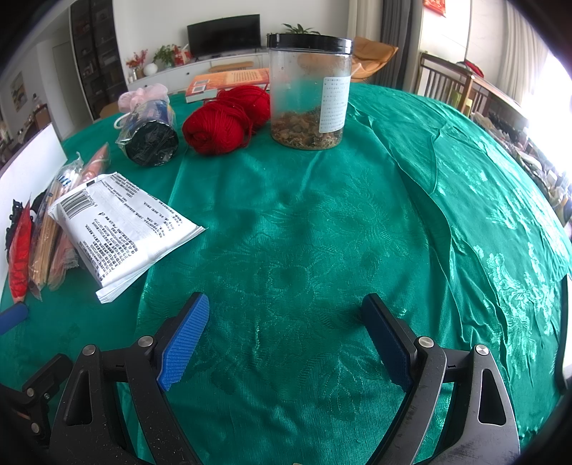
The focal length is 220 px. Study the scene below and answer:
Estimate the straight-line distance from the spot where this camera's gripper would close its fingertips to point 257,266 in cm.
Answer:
2.5

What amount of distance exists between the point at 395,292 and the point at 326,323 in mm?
48

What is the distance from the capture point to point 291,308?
4.56 inches

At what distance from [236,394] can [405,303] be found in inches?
4.23

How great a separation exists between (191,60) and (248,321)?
9.869 ft

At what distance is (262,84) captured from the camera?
34.8cm

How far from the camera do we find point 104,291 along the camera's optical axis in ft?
0.299

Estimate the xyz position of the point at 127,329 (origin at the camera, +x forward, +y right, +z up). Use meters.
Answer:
(0.104, -0.097, -0.058)

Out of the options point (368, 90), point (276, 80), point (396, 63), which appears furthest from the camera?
point (396, 63)

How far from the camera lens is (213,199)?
17.1 cm

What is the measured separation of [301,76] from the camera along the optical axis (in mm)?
157

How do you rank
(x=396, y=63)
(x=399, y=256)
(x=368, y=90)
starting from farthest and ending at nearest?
(x=396, y=63) → (x=368, y=90) → (x=399, y=256)

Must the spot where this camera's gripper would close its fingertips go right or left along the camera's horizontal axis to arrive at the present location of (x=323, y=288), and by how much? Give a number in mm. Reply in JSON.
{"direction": "right", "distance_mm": 22}

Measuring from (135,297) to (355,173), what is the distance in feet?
0.666

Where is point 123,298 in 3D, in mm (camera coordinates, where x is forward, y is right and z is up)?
(116, -107, -41)

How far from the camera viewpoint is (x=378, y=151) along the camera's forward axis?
0.212m

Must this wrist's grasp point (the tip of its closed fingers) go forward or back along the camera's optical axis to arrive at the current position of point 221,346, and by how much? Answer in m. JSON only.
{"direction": "back", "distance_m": 0.027}

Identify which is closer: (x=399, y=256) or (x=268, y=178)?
(x=399, y=256)

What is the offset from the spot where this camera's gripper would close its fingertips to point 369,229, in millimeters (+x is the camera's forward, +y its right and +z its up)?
(20, 60, 42)

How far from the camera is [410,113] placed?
32.0 cm

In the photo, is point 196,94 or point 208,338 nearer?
point 208,338

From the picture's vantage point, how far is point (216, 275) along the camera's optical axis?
0.422ft

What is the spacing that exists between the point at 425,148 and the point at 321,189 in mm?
183

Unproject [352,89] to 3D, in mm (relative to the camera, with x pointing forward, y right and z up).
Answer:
(386, 151, 322)

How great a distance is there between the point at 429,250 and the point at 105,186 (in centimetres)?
25.7

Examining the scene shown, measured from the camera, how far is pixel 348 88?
176mm

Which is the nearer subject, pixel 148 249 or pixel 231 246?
pixel 148 249
